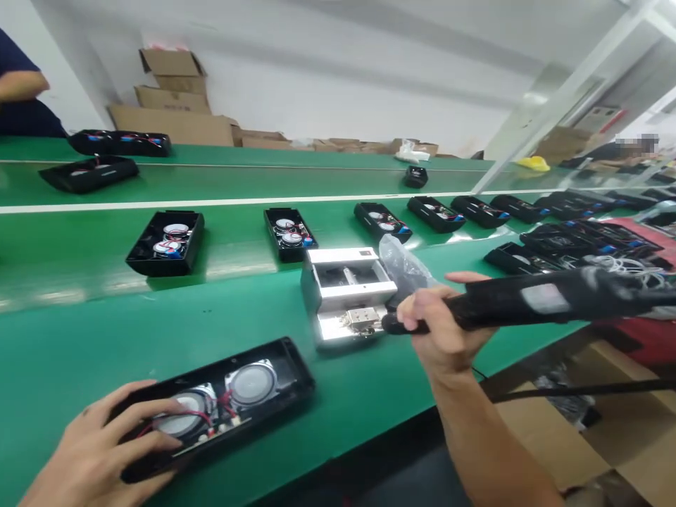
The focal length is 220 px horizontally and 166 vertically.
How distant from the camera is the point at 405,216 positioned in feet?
2.97

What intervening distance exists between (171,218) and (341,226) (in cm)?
47.8

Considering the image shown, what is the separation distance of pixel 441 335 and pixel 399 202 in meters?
0.81

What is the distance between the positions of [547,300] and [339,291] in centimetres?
23.2

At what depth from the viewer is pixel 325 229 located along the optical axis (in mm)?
736

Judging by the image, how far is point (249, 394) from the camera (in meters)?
0.27

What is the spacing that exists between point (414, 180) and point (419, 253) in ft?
1.80

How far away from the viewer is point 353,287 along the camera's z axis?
0.33 m

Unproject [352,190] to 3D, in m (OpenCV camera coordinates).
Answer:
(0.076, -0.448, 1.194)

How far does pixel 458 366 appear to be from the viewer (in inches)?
7.58

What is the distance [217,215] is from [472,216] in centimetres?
96.0

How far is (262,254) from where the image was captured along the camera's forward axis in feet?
1.87

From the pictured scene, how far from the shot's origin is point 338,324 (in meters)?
0.35

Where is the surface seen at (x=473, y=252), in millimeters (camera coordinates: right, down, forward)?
(496, -4, 805)

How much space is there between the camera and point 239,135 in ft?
7.57

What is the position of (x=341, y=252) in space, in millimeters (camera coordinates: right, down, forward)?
(7, -3, 391)

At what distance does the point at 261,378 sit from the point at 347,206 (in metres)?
0.68

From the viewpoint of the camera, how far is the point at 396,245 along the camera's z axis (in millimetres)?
372
